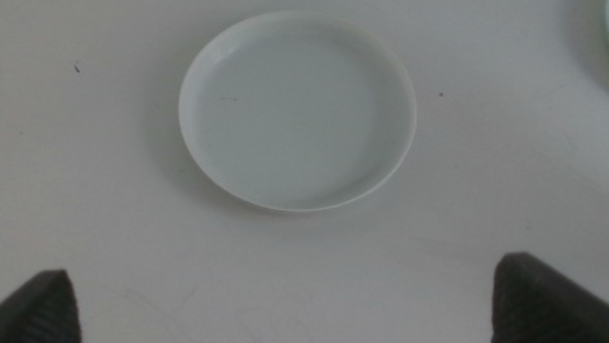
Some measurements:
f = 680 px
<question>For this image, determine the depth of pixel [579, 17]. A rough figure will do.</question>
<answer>~62 cm</answer>
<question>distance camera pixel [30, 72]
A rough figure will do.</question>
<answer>~57 cm</answer>
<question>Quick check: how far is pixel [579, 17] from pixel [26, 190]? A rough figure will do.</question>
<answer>~49 cm</answer>
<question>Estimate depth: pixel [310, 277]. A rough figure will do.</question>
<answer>~49 cm</answer>
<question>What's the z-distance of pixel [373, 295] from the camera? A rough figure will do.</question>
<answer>~48 cm</answer>
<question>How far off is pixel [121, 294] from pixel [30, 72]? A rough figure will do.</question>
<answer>~22 cm</answer>
